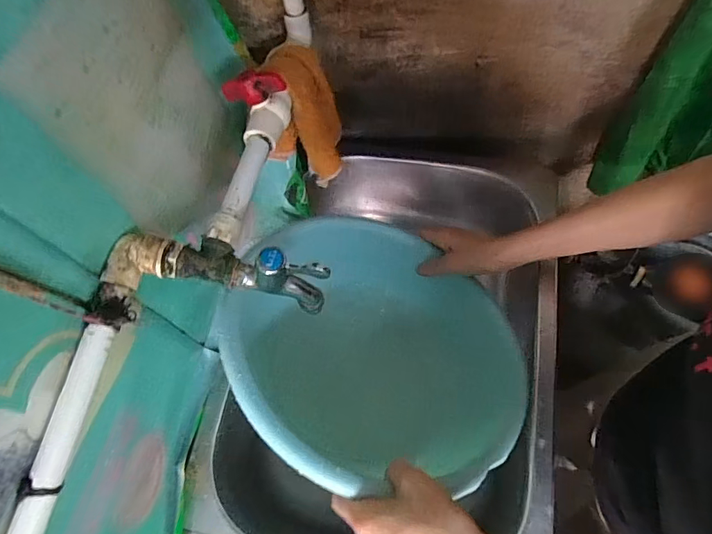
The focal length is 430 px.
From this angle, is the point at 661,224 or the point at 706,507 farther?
the point at 661,224

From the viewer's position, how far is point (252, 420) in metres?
0.348

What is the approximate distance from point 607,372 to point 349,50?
59.1cm

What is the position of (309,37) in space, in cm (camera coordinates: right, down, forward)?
(-5.1, -25.5, 48.9)

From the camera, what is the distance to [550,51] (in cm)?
53.3

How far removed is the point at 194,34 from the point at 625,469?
21.95 inches

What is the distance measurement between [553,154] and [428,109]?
0.797ft

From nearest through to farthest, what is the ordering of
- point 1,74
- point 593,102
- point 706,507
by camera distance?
point 706,507
point 1,74
point 593,102

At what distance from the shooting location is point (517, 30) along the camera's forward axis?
0.509 meters

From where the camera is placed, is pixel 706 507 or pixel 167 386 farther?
pixel 167 386

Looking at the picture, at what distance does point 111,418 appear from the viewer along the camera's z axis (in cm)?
36.4

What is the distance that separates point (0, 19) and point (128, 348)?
233 mm

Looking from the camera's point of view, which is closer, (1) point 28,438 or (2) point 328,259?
(1) point 28,438

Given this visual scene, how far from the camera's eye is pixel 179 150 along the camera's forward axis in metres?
0.416

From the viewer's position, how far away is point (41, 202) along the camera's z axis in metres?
0.278

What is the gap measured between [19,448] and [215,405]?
224mm

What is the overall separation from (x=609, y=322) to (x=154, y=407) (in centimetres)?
72.9

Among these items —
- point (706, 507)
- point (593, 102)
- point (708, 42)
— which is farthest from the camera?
point (593, 102)

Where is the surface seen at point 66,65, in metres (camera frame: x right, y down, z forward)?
(-0.181, -0.126, 0.282)

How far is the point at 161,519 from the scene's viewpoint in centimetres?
44.3

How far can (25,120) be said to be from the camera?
26.0 centimetres

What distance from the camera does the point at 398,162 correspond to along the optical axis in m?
0.635

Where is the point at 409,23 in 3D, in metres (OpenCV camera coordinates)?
(0.063, -0.281, 0.504)
